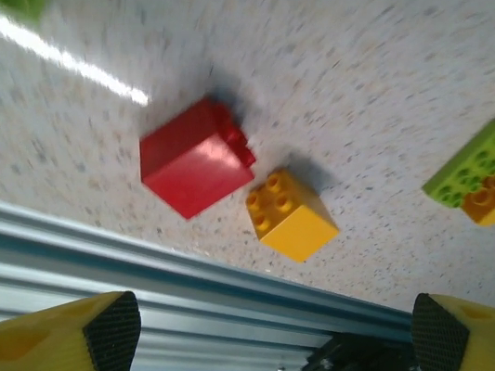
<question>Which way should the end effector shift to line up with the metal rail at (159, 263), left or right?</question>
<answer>left</answer>
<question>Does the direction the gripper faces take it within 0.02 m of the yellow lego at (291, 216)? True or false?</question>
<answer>false</answer>
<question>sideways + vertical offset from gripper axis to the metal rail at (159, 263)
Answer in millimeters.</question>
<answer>77 mm left, then 87 mm down</answer>
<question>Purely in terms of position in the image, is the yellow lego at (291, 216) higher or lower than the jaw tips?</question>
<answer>higher</answer>
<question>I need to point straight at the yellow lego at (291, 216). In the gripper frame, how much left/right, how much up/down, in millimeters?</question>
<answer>8 mm right, then 29 mm down</answer>
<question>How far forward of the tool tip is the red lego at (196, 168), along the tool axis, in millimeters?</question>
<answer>67 mm</answer>
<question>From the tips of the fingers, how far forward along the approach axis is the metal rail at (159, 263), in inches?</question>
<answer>4.7 in</answer>
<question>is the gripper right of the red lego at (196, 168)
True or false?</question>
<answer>true</answer>
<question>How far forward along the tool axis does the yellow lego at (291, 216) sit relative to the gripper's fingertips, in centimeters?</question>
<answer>9.0 cm</answer>
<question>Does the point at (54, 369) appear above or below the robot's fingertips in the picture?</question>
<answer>below</answer>
